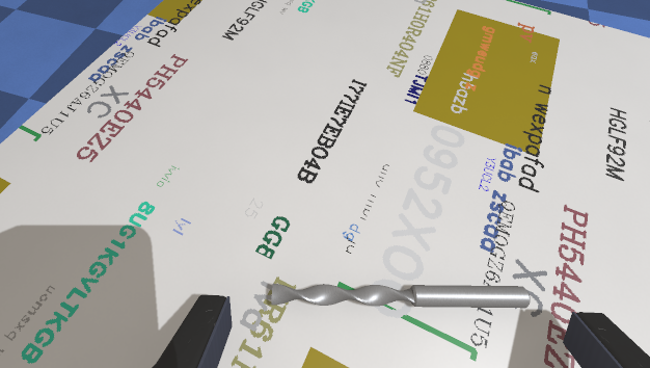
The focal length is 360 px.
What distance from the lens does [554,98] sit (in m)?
0.155

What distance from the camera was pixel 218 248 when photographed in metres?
0.119

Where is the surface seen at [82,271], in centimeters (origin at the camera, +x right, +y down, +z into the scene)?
(-7.8, 2.8, 11.4)

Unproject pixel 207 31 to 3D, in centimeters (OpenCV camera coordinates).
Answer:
(-5.8, -7.4, 16.7)

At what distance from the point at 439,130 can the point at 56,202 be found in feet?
0.479

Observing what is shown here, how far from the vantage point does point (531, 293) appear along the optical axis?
0.382 feet

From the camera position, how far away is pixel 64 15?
0.567 feet

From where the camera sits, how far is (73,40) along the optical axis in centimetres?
16.5

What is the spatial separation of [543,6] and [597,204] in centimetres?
11.7

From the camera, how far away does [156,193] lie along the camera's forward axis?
12.7 centimetres

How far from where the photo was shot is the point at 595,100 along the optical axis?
155 mm

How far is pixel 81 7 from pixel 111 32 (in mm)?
28

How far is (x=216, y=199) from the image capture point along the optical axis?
0.418 ft

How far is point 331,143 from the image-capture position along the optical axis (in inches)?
5.50

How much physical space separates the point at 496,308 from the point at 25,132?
0.183m

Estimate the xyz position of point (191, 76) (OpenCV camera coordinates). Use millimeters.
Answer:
(-59, -48, 154)

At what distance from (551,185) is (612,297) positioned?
40 mm
